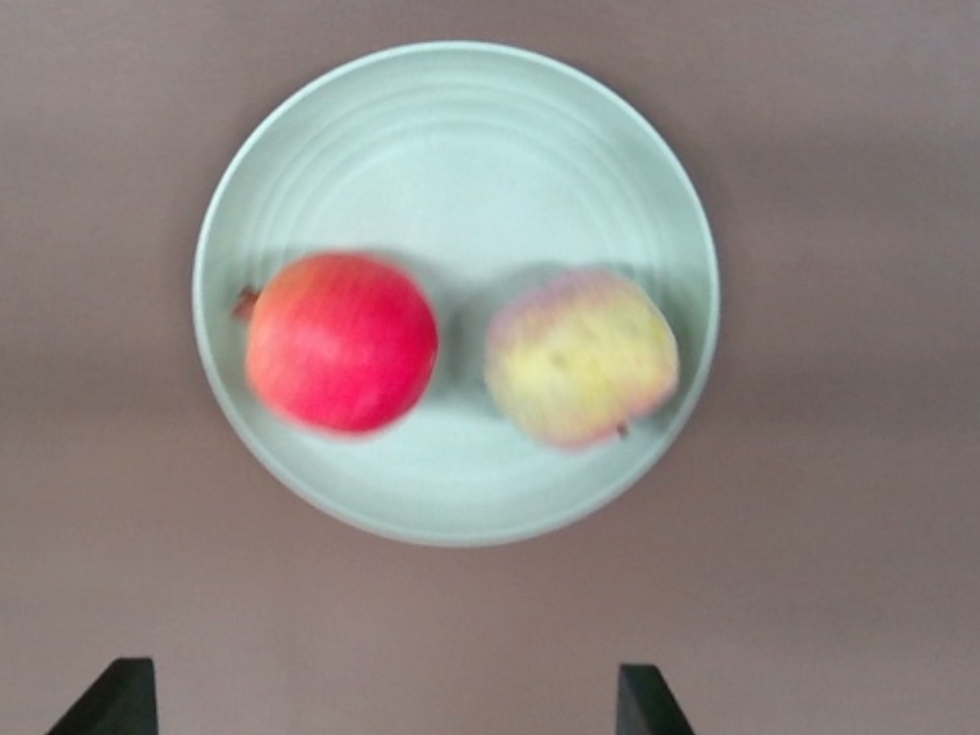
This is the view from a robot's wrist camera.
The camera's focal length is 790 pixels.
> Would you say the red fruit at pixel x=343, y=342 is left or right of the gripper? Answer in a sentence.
Horizontally, the red fruit at pixel x=343, y=342 is offset from the gripper to the left.
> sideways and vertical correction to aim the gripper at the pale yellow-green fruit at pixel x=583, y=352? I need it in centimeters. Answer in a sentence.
You point straight at the pale yellow-green fruit at pixel x=583, y=352 after moving 6.5 centimetres to the right and 6.0 centimetres up.
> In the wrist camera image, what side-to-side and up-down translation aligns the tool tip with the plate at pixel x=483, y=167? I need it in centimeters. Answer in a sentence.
Relative to where the gripper currently aims, the plate lies 2.9 centimetres to the right and 13.7 centimetres up.
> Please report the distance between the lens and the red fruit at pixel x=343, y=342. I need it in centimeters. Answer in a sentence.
In this image, the depth of the red fruit at pixel x=343, y=342 is roughly 30.2 centimetres.
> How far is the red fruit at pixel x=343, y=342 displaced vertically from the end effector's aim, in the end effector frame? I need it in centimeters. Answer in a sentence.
The tool-frame vertical offset from the gripper line to the red fruit at pixel x=343, y=342 comes out to 6.4 centimetres up.
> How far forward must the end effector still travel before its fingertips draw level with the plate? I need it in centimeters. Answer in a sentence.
For the fingertips to be even with the plate, the arm must advance 19.4 centimetres.
